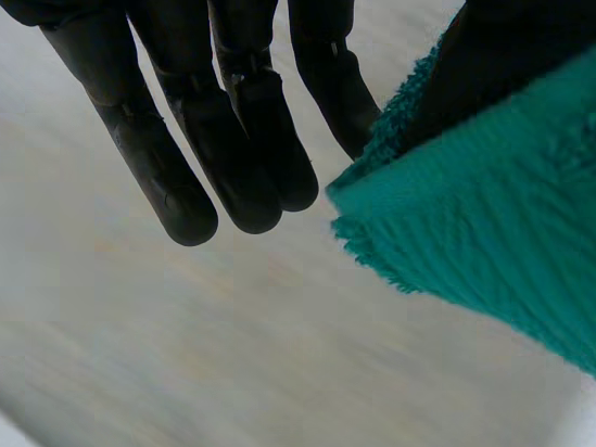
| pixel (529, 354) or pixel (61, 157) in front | pixel (529, 354) |
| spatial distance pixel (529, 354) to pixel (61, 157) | 64 cm |
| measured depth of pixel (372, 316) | 51 cm |
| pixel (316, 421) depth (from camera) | 48 cm |
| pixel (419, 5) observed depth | 61 cm |
